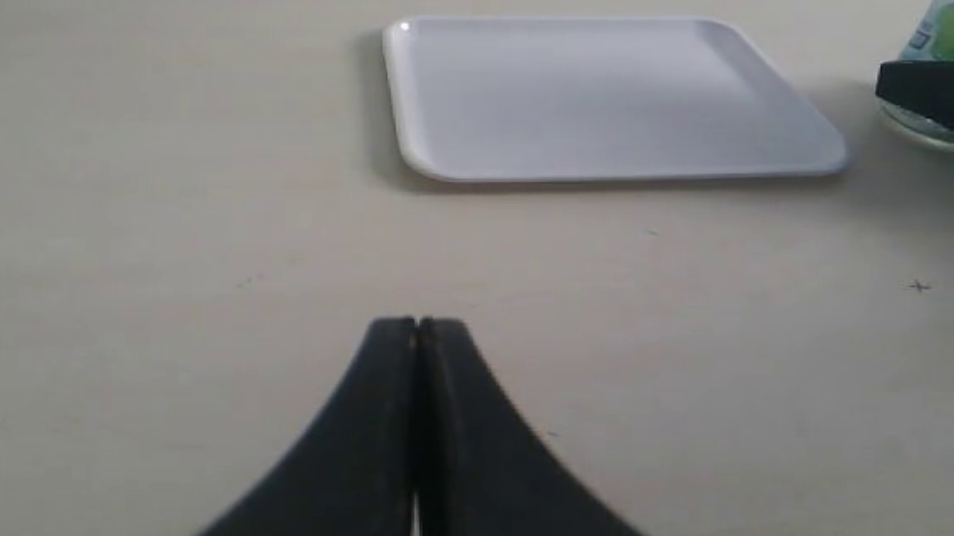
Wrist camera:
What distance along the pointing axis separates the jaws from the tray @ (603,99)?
15.6 in.
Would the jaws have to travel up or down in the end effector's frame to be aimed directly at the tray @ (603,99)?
Down.
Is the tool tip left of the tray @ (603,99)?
Yes.
